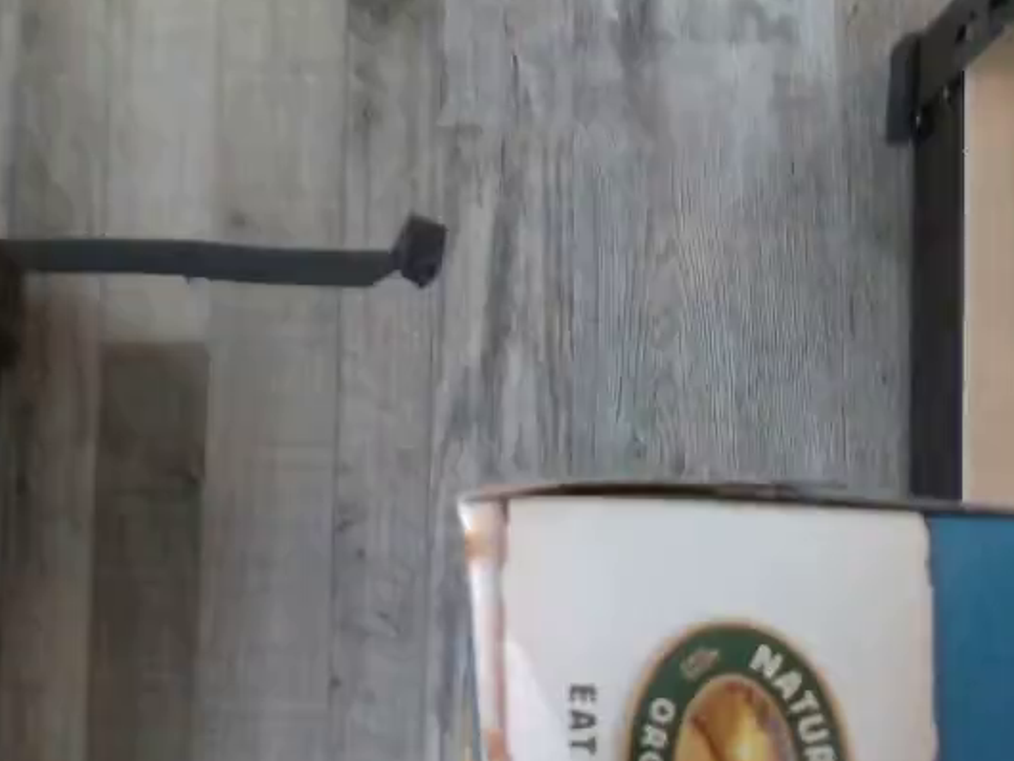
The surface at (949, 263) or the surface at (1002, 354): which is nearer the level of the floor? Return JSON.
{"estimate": "surface at (949, 263)"}
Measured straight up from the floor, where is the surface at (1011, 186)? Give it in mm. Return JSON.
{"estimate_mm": 78}
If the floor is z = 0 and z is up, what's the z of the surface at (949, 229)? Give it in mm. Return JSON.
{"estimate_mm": 57}
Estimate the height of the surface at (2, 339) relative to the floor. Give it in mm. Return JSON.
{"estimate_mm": 80}
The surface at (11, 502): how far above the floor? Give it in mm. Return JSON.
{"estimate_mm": 0}
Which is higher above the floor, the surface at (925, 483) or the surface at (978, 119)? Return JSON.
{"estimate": "surface at (978, 119)"}
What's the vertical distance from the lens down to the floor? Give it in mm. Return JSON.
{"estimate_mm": 569}
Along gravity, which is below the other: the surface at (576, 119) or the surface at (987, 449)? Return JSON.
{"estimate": "surface at (576, 119)"}
